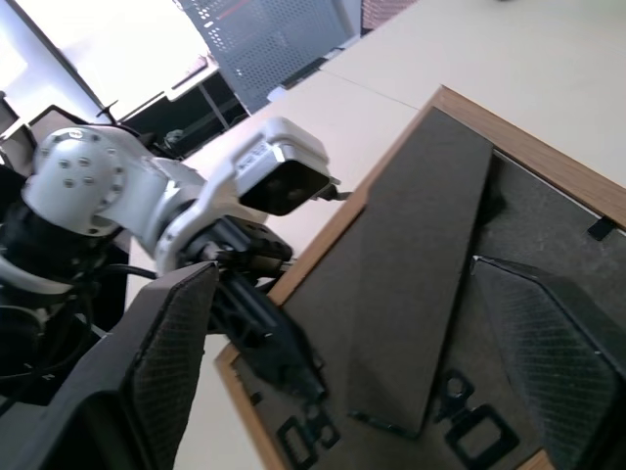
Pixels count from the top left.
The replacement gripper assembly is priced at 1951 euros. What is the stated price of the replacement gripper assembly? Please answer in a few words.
1951 euros
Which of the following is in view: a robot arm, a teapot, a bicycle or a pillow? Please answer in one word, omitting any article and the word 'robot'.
Arm
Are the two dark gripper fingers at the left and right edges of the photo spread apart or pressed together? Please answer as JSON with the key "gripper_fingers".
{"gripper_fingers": "spread apart"}
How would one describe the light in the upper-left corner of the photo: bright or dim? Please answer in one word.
Bright
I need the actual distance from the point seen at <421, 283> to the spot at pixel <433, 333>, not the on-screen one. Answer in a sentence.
That's roughly 0.018 meters.
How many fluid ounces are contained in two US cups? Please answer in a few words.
16 fluid ounces
